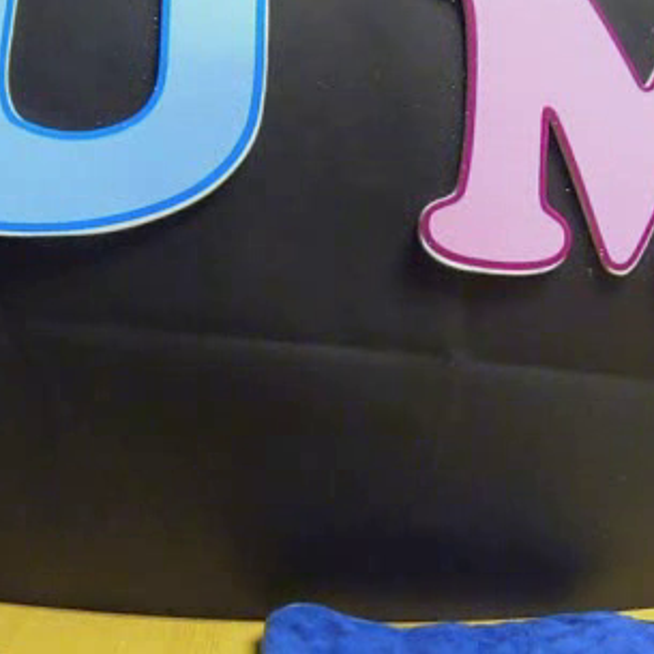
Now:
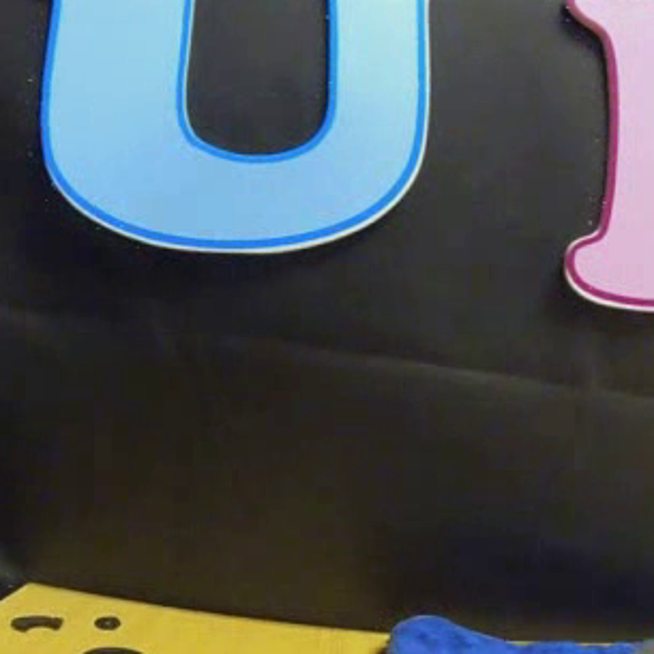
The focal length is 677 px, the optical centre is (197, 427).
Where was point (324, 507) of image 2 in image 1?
[180, 497]
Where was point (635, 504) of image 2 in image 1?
[513, 477]
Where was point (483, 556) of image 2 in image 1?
[354, 538]
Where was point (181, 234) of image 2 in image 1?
[5, 219]
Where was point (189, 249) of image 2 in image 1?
[15, 235]
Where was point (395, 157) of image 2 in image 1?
[230, 125]
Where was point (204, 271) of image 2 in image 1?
[35, 257]
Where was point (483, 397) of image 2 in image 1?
[338, 374]
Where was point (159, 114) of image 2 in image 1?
out of view
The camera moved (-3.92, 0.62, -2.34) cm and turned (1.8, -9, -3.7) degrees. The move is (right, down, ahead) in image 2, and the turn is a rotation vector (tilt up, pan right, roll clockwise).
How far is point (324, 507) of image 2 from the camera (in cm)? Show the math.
In image 1: (180, 497)
Lens distortion: too large to triangulate
Depth ≈ 54.3 cm
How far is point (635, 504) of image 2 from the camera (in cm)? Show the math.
In image 1: (513, 477)
Lens distortion: too large to triangulate
Depth ≈ 47.4 cm
